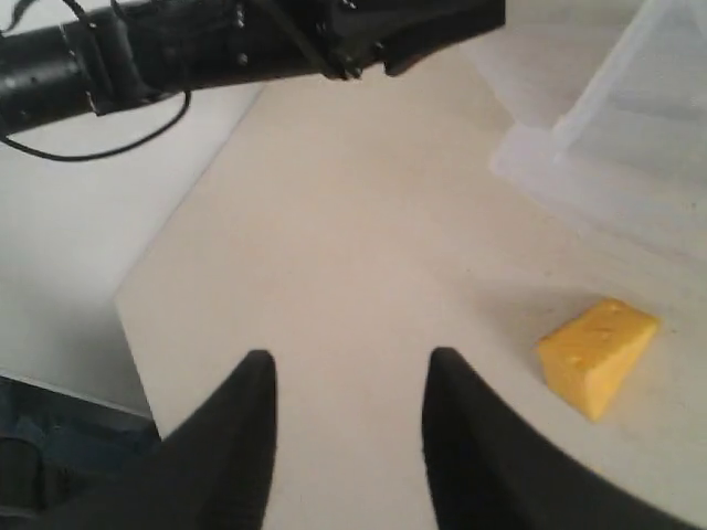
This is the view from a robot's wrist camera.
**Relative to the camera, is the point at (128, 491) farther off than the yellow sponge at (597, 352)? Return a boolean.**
false

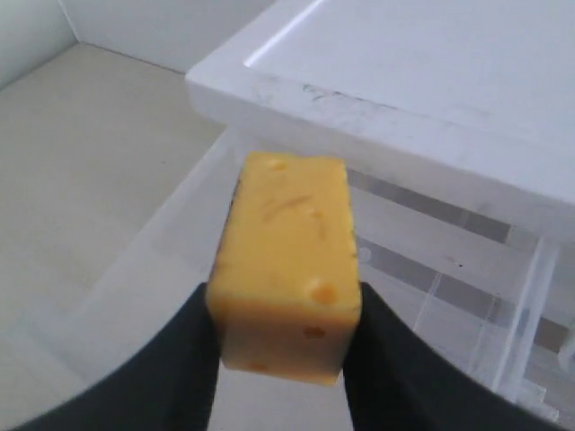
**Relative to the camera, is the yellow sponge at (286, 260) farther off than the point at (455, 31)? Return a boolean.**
false

